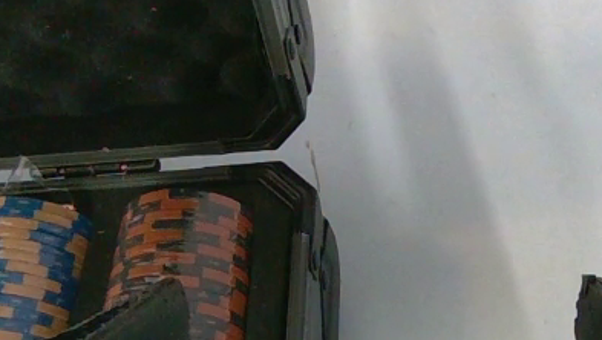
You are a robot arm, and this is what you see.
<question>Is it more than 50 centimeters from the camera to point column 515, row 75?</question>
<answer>no</answer>
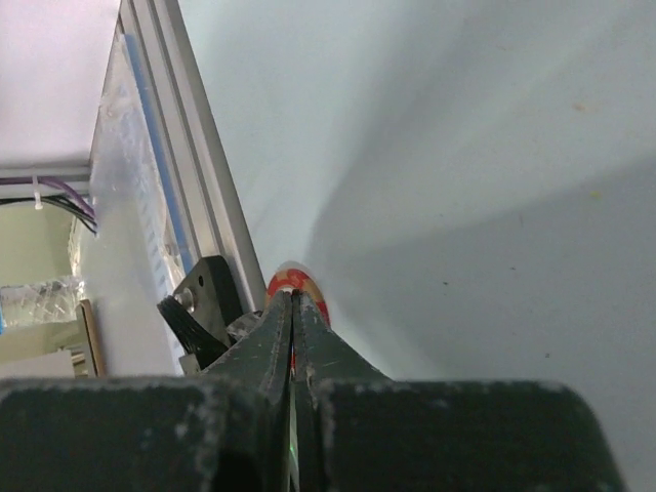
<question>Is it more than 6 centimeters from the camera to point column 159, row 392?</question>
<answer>no</answer>
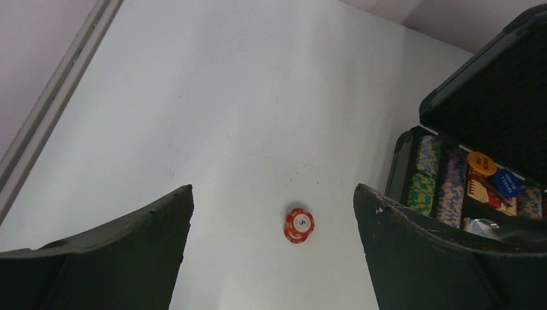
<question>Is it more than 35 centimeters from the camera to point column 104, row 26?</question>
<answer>yes</answer>
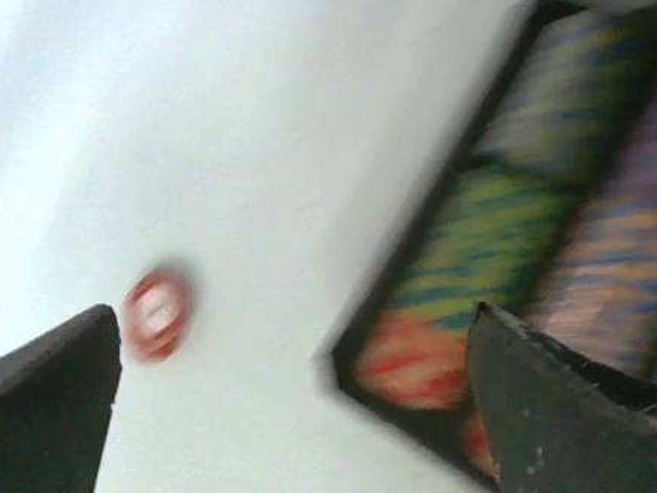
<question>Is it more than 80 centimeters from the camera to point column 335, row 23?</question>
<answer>no</answer>
